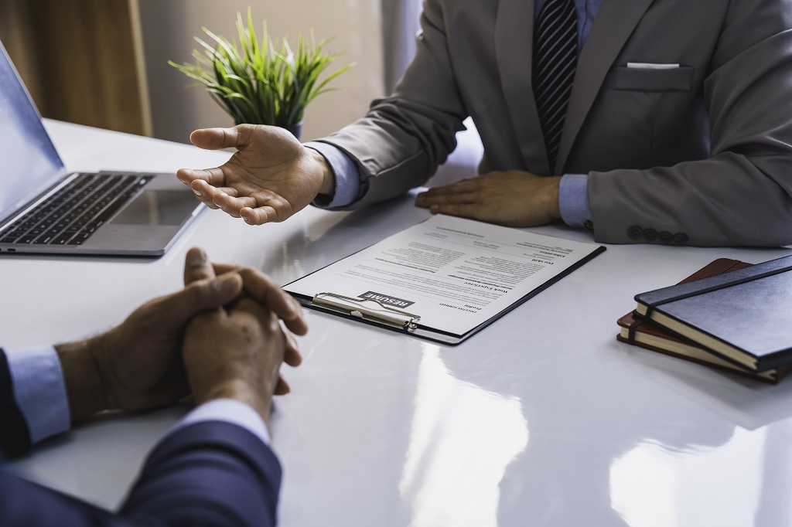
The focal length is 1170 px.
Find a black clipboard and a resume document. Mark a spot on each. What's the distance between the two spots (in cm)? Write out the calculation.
Black clipboard: at (414, 317), depth: about 120.9 cm
Resume document: at (443, 277), depth: about 131.8 cm
Offset across the image: about 5.3 cm
Depth offset = 131.8 - 120.9 = 10.9 cm
Distance = sqrt(offset across the image^2 + depth offset^2) = sqrt(5.3^2 + 10.9^2) = 12.1 cm
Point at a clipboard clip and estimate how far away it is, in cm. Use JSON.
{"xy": [366, 313], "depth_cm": 122.5}
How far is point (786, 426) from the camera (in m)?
1.05
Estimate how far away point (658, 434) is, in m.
1.03
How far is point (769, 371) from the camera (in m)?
1.11
